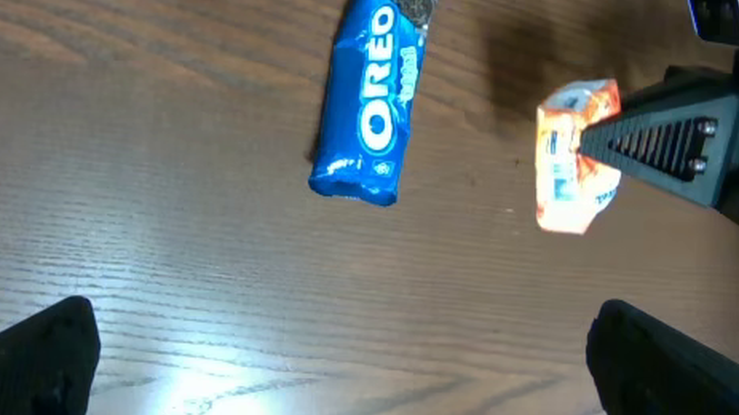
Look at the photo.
**Does the packet seen at column 391, row 37 appear on the left or right relative to the tool tip?**
right

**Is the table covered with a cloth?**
No, the wooden surface in view is bare.

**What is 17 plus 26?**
17 plus 26 is 43.

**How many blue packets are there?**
There is one blue packet.

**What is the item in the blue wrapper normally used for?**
It is normally eaten as a sweet snack.

